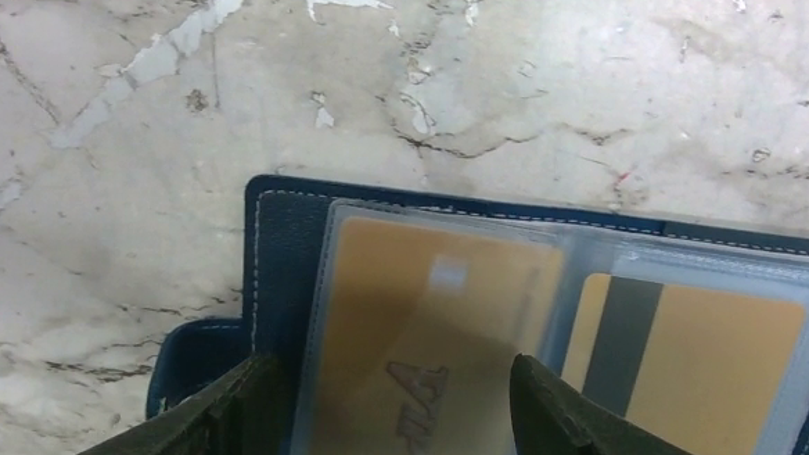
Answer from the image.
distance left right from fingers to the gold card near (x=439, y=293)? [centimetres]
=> Around 1.1 centimetres right.
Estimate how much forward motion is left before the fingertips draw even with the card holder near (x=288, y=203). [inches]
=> Roughly 1.2 inches.
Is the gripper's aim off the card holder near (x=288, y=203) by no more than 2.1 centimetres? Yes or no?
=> no
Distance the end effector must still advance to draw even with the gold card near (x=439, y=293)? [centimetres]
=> 1.6 centimetres along the approach axis.
